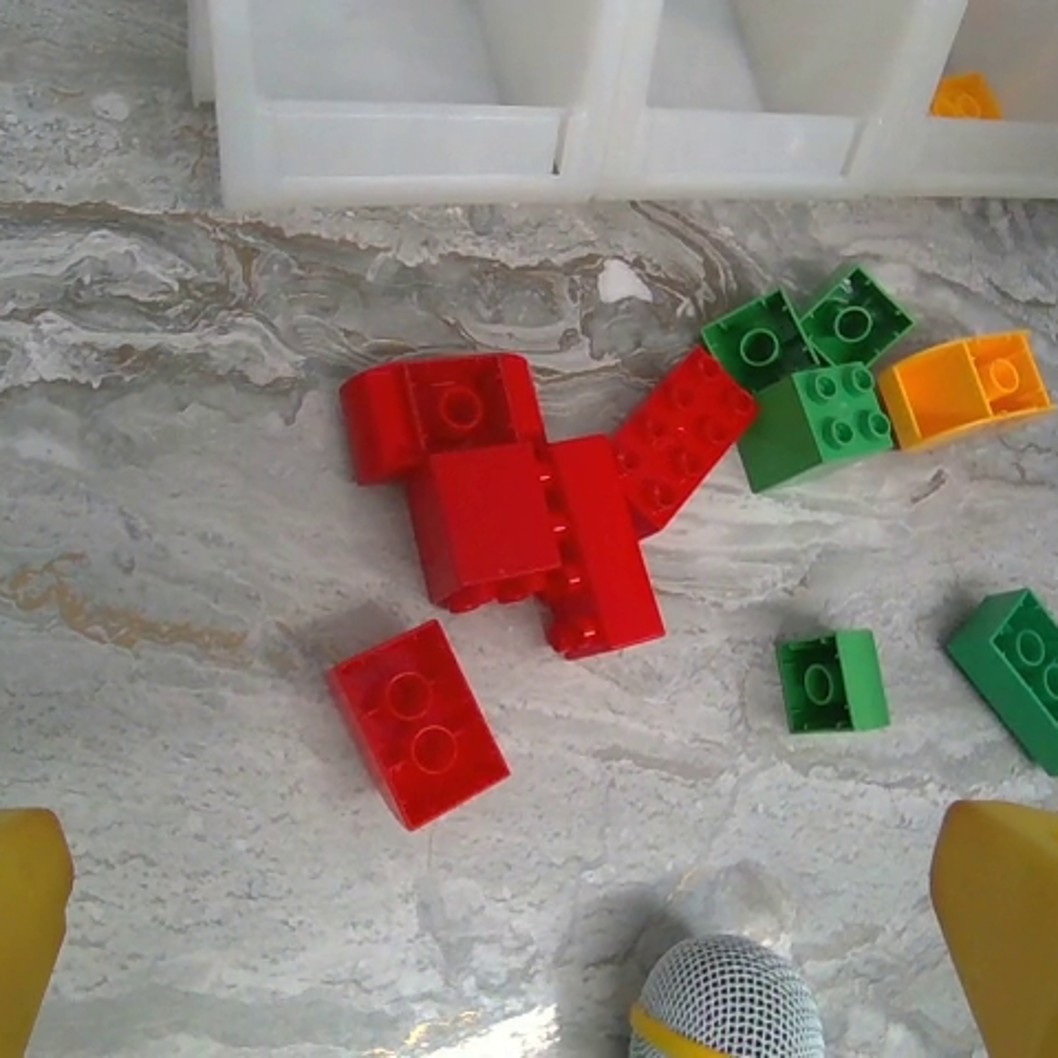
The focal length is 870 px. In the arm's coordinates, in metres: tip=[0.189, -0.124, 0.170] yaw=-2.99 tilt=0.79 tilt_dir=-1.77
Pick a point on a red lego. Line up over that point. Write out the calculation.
Red lego: at (408, 704)
Where the gripper would land: (309, 810)
Error right in the image ≈ 0.022 m
Error up in the image ≈ 0.028 m
Image right, in the arm's axes = (cos(yaw), sin(yaw)) = (cos(-2.99), sin(-2.99)) = (-0.989, -0.151)
Image up, in the arm's axes = (-sin(yaw), cos(yaw)) = (0.151, -0.989)
Move = error right × image right + error up × image up = 0.022 × (-0.989, -0.151) + 0.028 × (0.151, -0.989) = (-0.018, -0.031) m
Goal = tip + move = (0.189, -0.124) + (-0.018, -0.031) = (0.171, -0.155) m
Distance to move = √((-0.018)² + (-0.031)²) = 0.036 m
Lined up already (within 0.02 m)? 0.036 ≥ 0.02, so no
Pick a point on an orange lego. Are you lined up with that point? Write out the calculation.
Orange lego: at (962, 386)
Where the gripper would land: (309, 810)
Error right in the image ≈ 0.217 m
Error up in the image ≈ 0.143 m
Image right, in the arm's axes = (cos(yaw), sin(yaw)) = (cos(-2.99), sin(-2.99)) = (-0.989, -0.151)
Image up, in the arm's axes = (-sin(yaw), cos(yaw)) = (0.151, -0.989)
Move = error right × image right + error up × image up = 0.217 × (-0.989, -0.151) + 0.143 × (0.151, -0.989) = (-0.193, -0.174) m
Goal = tip + move = (0.189, -0.124) + (-0.193, -0.174) = (-0.004, -0.298) m
Distance to move = √((-0.193)² + (-0.174)²) = 0.260 m
Lined up (within 0.02 m)? 0.260 ≥ 0.02, so no
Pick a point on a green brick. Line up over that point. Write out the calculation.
Green brick: at (1010, 649)
Where the gripper would land: (309, 810)
Error right in the image ≈ 0.243 m
Error up in the image ≈ 0.053 m
Image right, in the arm's axes = (cos(yaw), sin(yaw)) = (cos(-2.99), sin(-2.99)) = (-0.989, -0.151)
Image up, in the arm's axes = (-sin(yaw), cos(yaw)) = (0.151, -0.989)
Move = error right × image right + error up × image up = 0.243 × (-0.989, -0.151) + 0.053 × (0.151, -0.989) = (-0.232, -0.089) m
Goal = tip + move = (0.189, -0.124) + (-0.232, -0.089) = (-0.043, -0.213) m
Distance to move = √((-0.232)² + (-0.089)²) = 0.248 m
Lined up already (within 0.02 m)? 0.248 ≥ 0.02, so no
